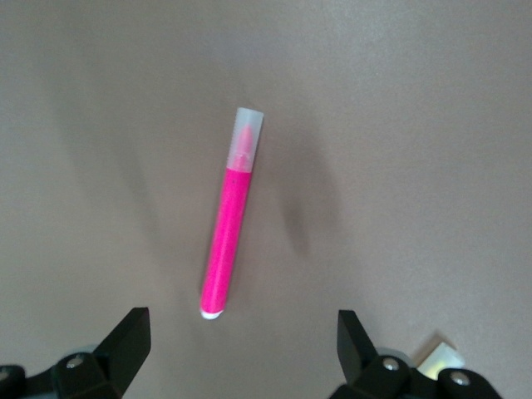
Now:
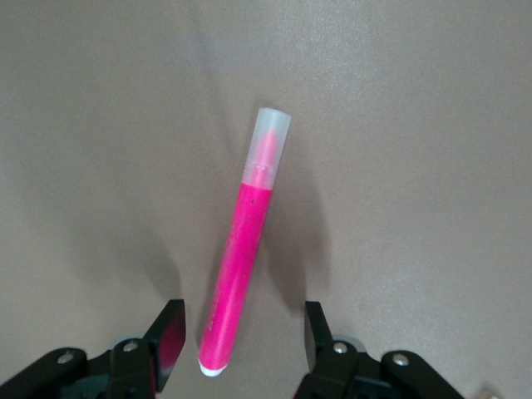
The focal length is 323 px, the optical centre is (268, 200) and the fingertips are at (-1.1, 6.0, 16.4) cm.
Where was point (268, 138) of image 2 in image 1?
[245, 132]
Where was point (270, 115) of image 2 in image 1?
[245, 114]
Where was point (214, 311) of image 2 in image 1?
[209, 268]
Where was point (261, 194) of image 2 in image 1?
[241, 176]
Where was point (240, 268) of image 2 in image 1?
[228, 235]
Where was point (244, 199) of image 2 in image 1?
[228, 180]
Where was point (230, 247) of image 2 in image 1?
[219, 218]
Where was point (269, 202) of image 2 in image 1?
[249, 181]
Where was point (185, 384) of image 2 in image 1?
[187, 330]
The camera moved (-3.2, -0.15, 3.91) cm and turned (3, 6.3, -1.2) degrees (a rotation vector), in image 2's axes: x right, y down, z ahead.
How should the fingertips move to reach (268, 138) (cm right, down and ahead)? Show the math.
Same point in image 1: (245, 132)
Lens distortion: small
Without the rotation = (245, 132) rotated by (-3, -6.3, 1.2) degrees = (211, 148)
Disparity in x = 211 - 268 = -57 px
Pixels from centre = 211 - 268 = -57 px
Depth = (focal length * move right - pixels from centre * move ahead) / disparity = (323 * (-3.2) - (-57) * 3.91) / (-57) = (-1033.6 - (-222.87)) / (-57) = -810.73 / (-57) = 14.2 cm
Right of the camera = (x - centre x) * depth / focal length = (268 - 268) * 14.2 / 323 = 0.0 cm
Down from the camera = (y - centre y) * depth / focal length = (138 - 200) * 14.2 / 323 = -2.7 cm
From the fingertips = (right, down, depth) - fingertips = (0.0, -2.7, 14.2) - (-1.1, 6.0, 16.4) = (1.1, -8.7, -2.2) cm
Between the fingers? no
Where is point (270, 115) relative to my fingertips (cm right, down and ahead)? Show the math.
Same point in image 1: (245, 114)
Lens distortion: small
Without the rotation = (245, 114) rotated by (-3, -6.3, 1.2) degrees = (211, 130)
Disparity in x = 211 - 270 = -59 px
Pixels from centre = 211 - 268 = -57 px
Depth = (focal length * move right - pixels from centre * move ahead) / disparity = (323 * (-3.2) - (-57) * 3.91) / (-59) = (-1033.6 - (-222.87)) / (-59) = -810.73 / (-59) = 13.7 cm
Right of the camera = (x - centre x) * depth / focal length = (270 - 268) * 13.7 / 323 = 0.1 cm
Down from the camera = (y - centre y) * depth / focal length = (115 - 200) * 13.7 / 323 = -3.6 cm
From the fingertips = (right, down, depth) - fingertips = (0.1, -3.6, 13.7) - (-1.1, 6.0, 16.4) = (1.2, -9.6, -2.7) cm
Between the fingers? no
